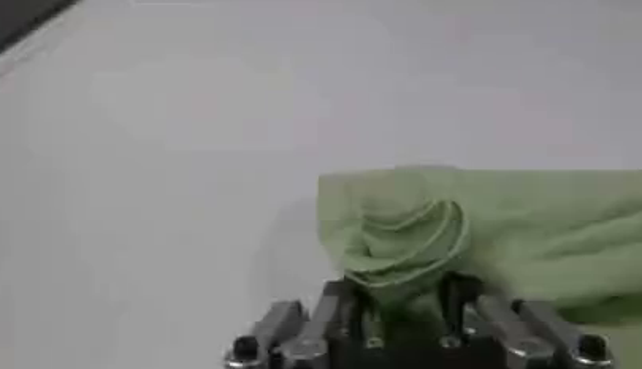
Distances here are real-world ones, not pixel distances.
| measured distance the point at (81, 284) to the point at (496, 34) | 0.39 meters. |
| nearer to lens (the point at (81, 284) / the point at (412, 54)) | The point at (81, 284). |
| point-to-point distance the point at (412, 54)–the point at (156, 140) | 0.22 meters. |
| the point at (638, 227) z-depth | 0.24 meters. |
| the point at (496, 34) camera depth | 0.46 meters. |
